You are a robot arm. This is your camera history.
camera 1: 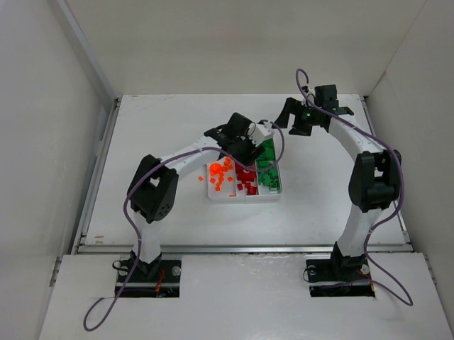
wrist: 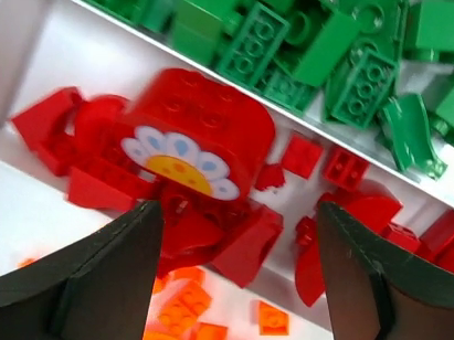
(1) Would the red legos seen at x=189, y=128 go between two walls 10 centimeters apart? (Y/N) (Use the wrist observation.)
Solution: Y
